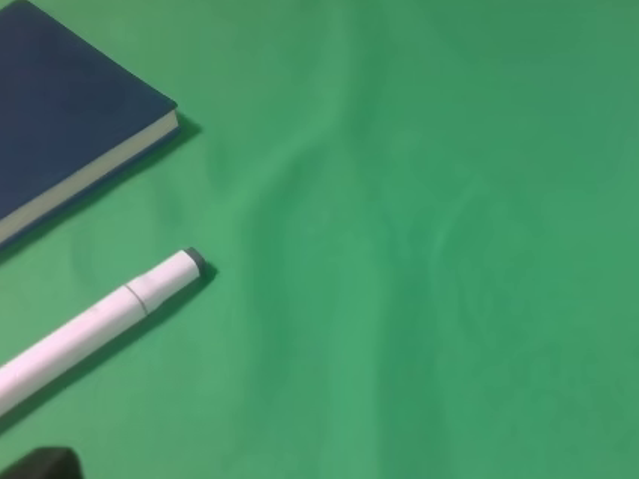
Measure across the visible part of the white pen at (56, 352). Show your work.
Physical size ≈ 1.7 cm
Endpoints: (46, 338), (68, 370)
Size in the image = √((68 − 46)² + (370 − 338)²) = 39 px
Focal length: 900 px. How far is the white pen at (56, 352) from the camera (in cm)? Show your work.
Distance = focal length × physical size / size in the image = 900 × 1.7 / 39 = 39.2 cm
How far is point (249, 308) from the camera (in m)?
0.44
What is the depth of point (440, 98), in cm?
53.2
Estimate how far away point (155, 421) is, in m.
0.40
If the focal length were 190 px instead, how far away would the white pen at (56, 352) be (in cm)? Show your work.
Distance = focal length × physical size / size in the image = 190 × 1.7 / 39 = 8.3 cm
